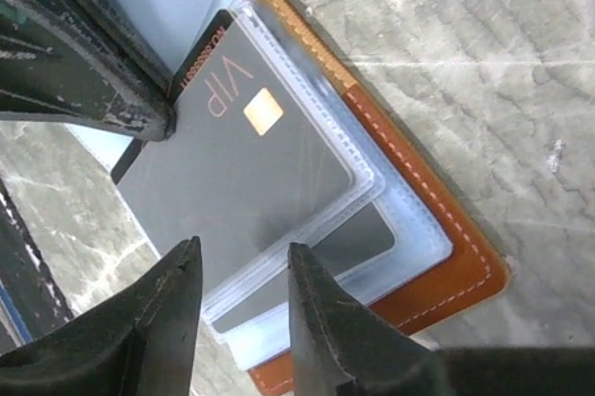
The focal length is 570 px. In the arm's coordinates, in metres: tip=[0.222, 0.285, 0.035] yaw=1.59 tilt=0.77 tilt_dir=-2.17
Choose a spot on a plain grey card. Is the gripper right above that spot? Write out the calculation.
Plain grey card: at (243, 175)
Where the gripper would land: (275, 231)
Gap right in the image ≈ -0.011 m
Gap up in the image ≈ 0.014 m
Image right, in the arm's axes = (cos(yaw), sin(yaw)) = (cos(1.59), sin(1.59)) = (-0.019, 1.000)
Image up, in the arm's axes = (-sin(yaw), cos(yaw)) = (-1.000, -0.019)
Move = gap right × image right + gap up × image up = -0.011 × (-0.019, 1.000) + 0.014 × (-1.000, -0.019) = (-0.014, -0.011) m
New position = tip + move = (0.222, 0.285) + (-0.014, -0.011) = (0.208, 0.274) m
Length of the move = √((-0.014)² + (-0.011)²) = 0.018 m
Lined up (within 0.02 m)? 0.018 < 0.02, so yes
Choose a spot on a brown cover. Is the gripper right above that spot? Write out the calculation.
Brown cover: at (468, 277)
Where the gripper would land: (275, 231)
Gap right in the image ≈ 0.052 m
Gap up in the image ≈ 0.004 m
Image right, in the arm's axes = (cos(yaw), sin(yaw)) = (cos(1.59), sin(1.59)) = (-0.019, 1.000)
Image up, in the arm's axes = (-sin(yaw), cos(yaw)) = (-1.000, -0.019)
Move = gap right × image right + gap up × image up = 0.052 × (-0.019, 1.000) + 0.004 × (-1.000, -0.019) = (-0.005, 0.052) m
New position = tip + move = (0.222, 0.285) + (-0.005, 0.052) = (0.217, 0.337) m
Length of the move = √((-0.005)² + 0.052²) = 0.052 m
Lined up (within 0.02 m)? 0.052 ≥ 0.02, so no
